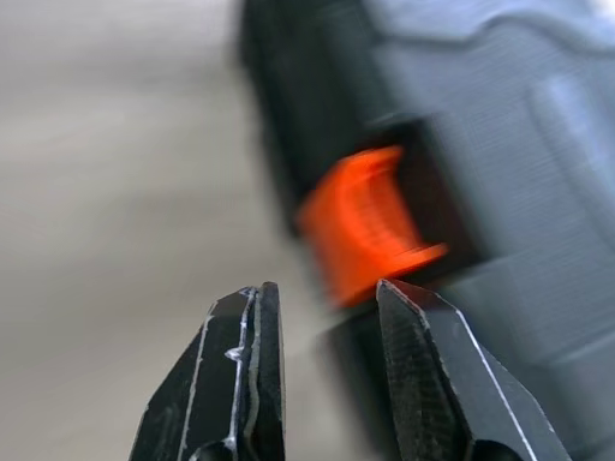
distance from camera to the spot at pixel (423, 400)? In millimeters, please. 70 millimeters
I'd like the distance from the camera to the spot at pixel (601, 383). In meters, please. 0.107 meters
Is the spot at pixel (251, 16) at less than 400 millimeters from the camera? yes
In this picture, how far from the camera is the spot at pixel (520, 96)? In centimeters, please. 13.2 centimeters
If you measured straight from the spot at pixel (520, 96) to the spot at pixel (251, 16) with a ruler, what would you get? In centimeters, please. 9.4 centimeters
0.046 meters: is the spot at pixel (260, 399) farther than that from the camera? yes
